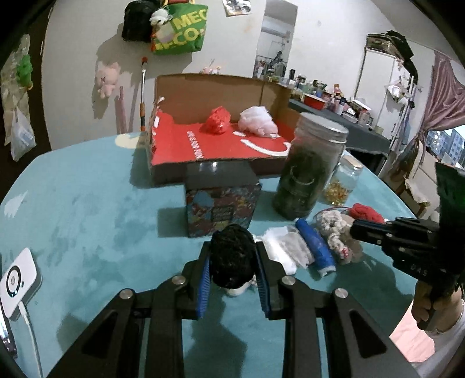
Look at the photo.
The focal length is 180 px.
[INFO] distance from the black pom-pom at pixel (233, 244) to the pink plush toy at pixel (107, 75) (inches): 51.5
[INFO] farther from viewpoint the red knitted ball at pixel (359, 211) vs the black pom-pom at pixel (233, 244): red knitted ball
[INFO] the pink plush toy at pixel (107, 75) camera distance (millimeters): 705
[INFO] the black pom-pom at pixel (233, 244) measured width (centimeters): 2.6
